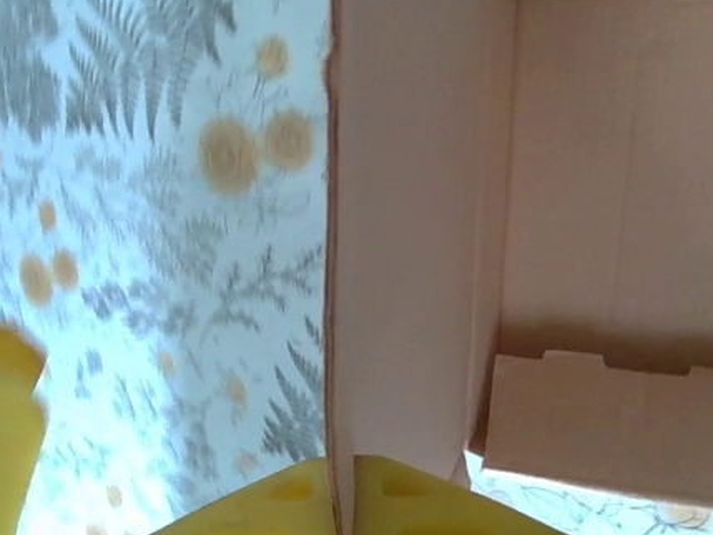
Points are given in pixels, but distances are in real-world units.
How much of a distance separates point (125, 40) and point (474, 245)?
10.41 inches

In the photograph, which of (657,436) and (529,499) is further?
(529,499)

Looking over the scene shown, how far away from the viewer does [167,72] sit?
0.342m

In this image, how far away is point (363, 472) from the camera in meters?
0.085

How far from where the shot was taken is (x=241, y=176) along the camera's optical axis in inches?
12.96

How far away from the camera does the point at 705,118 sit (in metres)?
0.192

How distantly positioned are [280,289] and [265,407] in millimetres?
71

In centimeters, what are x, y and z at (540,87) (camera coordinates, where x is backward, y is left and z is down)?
(-20.5, -5.8, -5.7)

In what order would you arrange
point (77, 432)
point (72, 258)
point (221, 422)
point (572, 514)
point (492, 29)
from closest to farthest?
point (492, 29), point (572, 514), point (221, 422), point (72, 258), point (77, 432)

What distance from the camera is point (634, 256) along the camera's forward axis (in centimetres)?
20.9

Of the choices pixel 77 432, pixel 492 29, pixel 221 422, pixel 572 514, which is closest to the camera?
pixel 492 29

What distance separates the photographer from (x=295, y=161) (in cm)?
30.9

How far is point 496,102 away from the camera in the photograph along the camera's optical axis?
18.9 centimetres

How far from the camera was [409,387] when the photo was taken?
14.2cm

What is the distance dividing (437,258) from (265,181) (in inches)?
7.35

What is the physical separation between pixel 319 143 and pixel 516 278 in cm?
12.1

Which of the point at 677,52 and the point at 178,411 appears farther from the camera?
the point at 178,411

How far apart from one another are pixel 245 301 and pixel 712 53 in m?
0.242

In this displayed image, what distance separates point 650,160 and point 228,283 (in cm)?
22.3

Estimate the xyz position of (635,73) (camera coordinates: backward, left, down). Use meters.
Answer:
(-0.195, -0.084, -0.058)

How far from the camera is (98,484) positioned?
46.8cm

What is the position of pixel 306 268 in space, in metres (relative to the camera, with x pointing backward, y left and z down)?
(-0.318, 0.025, 0.000)

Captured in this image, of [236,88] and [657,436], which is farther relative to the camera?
[236,88]
